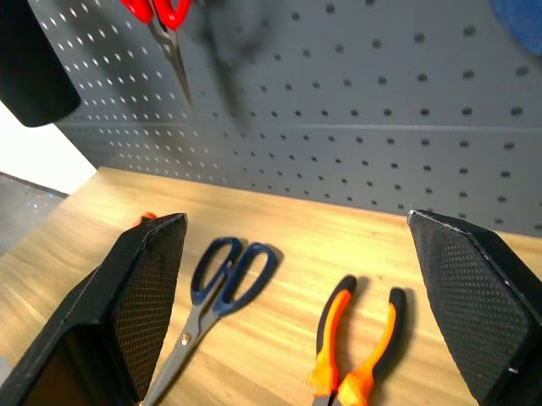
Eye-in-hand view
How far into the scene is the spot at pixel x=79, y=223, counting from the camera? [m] 0.510 metres.
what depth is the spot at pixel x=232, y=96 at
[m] 0.312 metres.
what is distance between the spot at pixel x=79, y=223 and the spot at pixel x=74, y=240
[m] 0.037 metres.
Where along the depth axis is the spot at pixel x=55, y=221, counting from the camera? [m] 0.552 metres.
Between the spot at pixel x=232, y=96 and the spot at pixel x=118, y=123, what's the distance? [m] 0.243 metres.
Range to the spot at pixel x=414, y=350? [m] 0.215 metres.
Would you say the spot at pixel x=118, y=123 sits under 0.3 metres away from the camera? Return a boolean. False
